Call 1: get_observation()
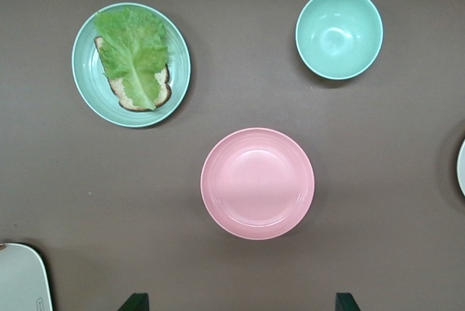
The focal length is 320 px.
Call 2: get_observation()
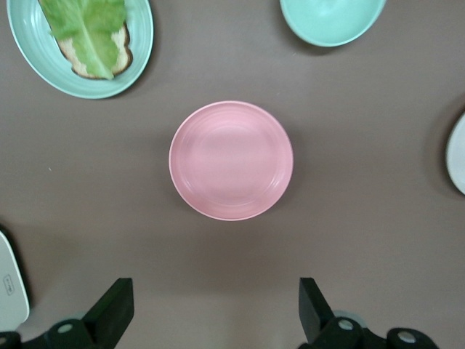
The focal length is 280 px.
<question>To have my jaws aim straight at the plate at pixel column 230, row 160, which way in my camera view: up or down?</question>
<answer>up</answer>
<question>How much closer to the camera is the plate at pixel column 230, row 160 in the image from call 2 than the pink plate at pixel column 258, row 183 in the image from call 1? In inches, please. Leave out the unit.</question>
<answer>4.0</answer>
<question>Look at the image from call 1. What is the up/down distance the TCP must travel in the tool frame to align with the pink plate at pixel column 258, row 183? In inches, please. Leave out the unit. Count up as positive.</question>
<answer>0.8</answer>
